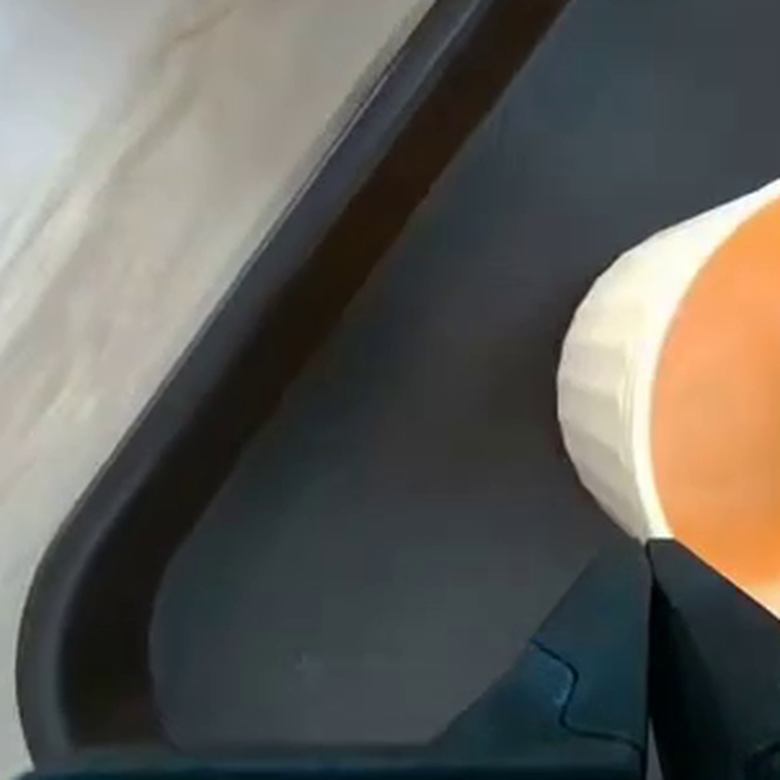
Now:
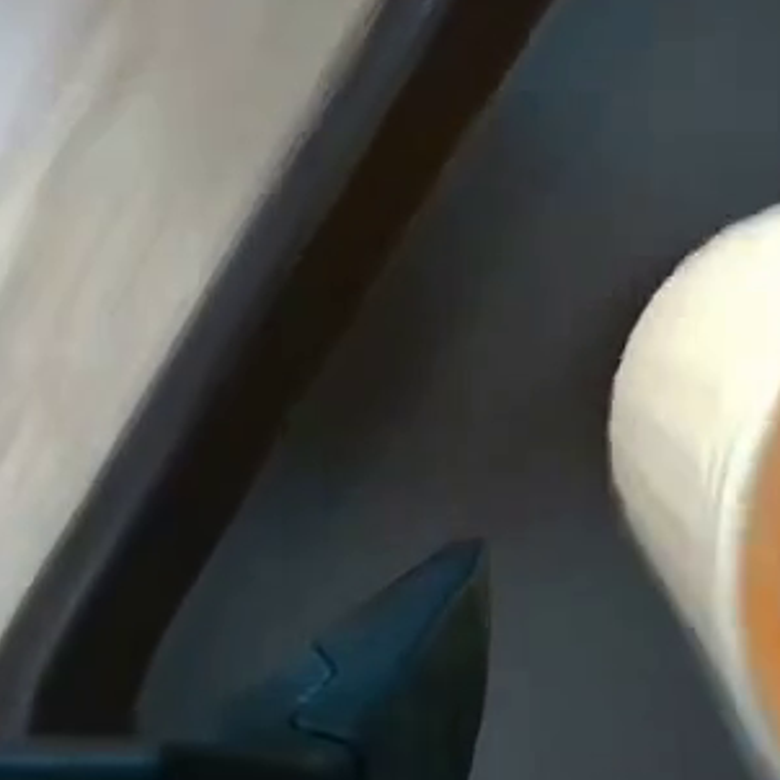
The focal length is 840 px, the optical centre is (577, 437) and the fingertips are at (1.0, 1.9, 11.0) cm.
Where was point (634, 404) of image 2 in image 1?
[571, 372]
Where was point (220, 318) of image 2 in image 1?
[258, 284]
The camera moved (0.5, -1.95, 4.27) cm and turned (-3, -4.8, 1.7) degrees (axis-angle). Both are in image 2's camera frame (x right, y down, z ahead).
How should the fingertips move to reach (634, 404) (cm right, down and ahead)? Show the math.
In image 1: (571, 372)
Lens distortion: small
Without the rotation = (571, 372) rotated by (3, 4.8, -1.7) degrees = (639, 326)
Disparity in y = 326 - 404 = -78 px
Pixels from centre = 326 - 437 = -111 px
Depth = (focal length * move down - pixels from centre * move ahead) / disparity = (840 * (-1.95) - (-111) * 4.27) / (-78) = (-1638 - (-473.97)) / (-78) = -1164.03 / (-78) = 14.9 cm
Right of the camera = (x - centre x) * depth / focal length = (634 - 577) * 14.9 / 840 = 1.0 cm
Down from the camera = (y - centre y) * depth / focal length = (404 - 437) * 14.9 / 840 = -0.6 cm
Offset = (right, down, depth) - fingertips = (1.0, -0.6, 14.9) - (1.0, 1.9, 11.0) = (0.0, -2.5, 3.9) cm
Between the fingers? no
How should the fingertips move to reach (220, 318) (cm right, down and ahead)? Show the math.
In image 1: (258, 284)
Lens distortion: small
Without the rotation = (258, 284) rotated by (3, 4.8, -1.7) degrees = (328, 251)
Disparity in x = 328 - 220 = 108 px
Pixels from centre = 328 - 577 = -249 px
Depth = (focal length * move right - pixels from centre * move ahead) / disparity = (840 * 0.5 - (-249) * 4.27) / 108 = (420 - (-1063.23)) / 108 = 1483.23 / 108 = 13.7 cm
Right of the camera = (x - centre x) * depth / focal length = (220 - 577) * 13.7 / 840 = -5.8 cm
Down from the camera = (y - centre y) * depth / focal length = (318 - 437) * 13.7 / 840 = -1.9 cm
Offset = (right, down, depth) - fingertips = (-5.8, -1.9, 13.7) - (1.0, 1.9, 11.0) = (-6.8, -3.8, 2.7) cm
Between the fingers? no
